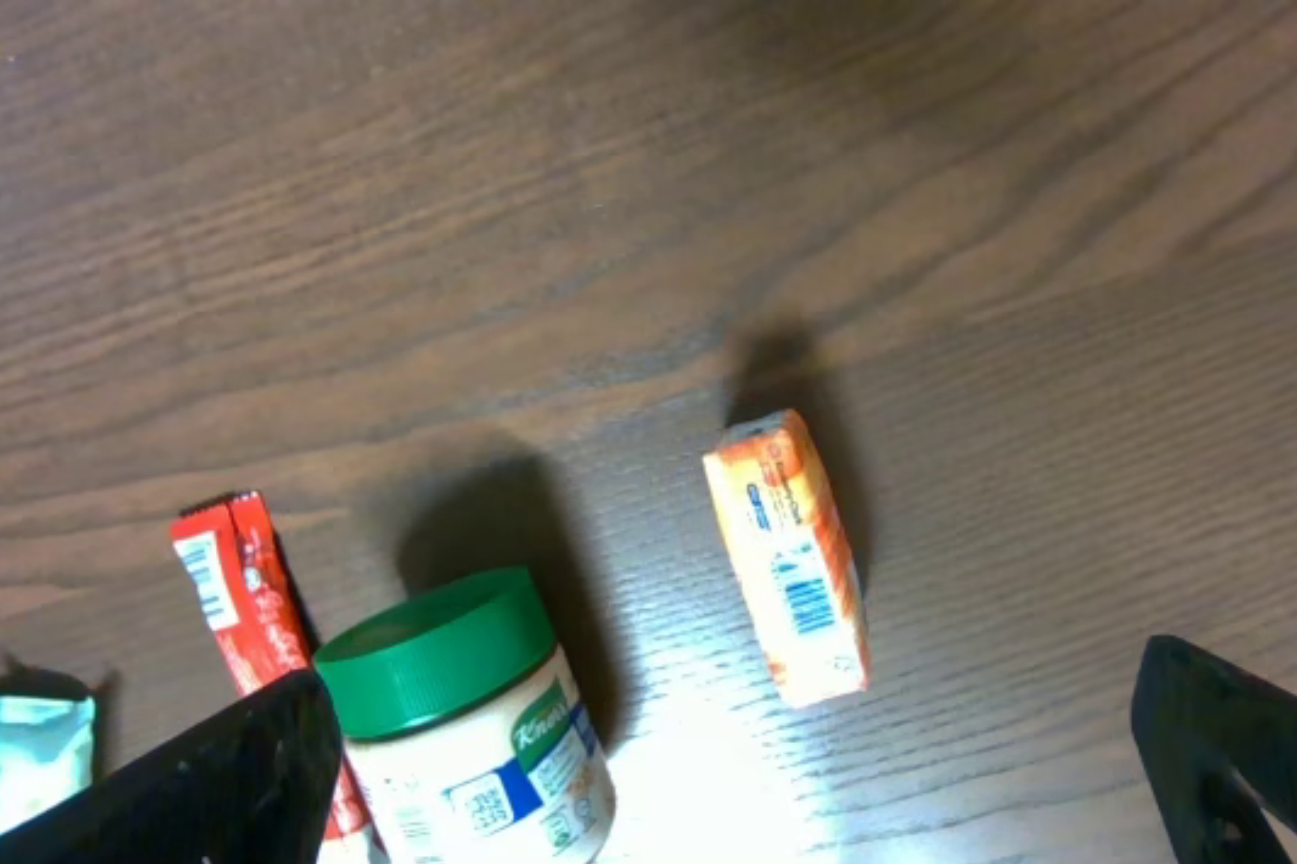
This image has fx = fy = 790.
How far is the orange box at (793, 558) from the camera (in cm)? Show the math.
Physical size ≈ 3.0 cm
Edge pixels: (738, 577), (845, 542)
Size in the image = sqrt((845 - 738)^2 + (577 - 542)^2) = 113 px
Distance from the camera = focal length * physical size / size in the image = 790 * 3.0 / 113 = 21.0 cm
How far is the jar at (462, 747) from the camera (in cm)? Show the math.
Physical size ≈ 6.3 cm
Edge pixels: (361, 789), (580, 700)
Size in the image = sqrt((580 - 361)^2 + (789 - 700)^2) = 236 px
Distance from the camera = focal length * physical size / size in the image = 790 * 6.3 / 236 = 21.1 cm
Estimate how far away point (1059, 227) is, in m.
0.243
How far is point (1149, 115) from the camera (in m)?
0.237
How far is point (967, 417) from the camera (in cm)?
25.2
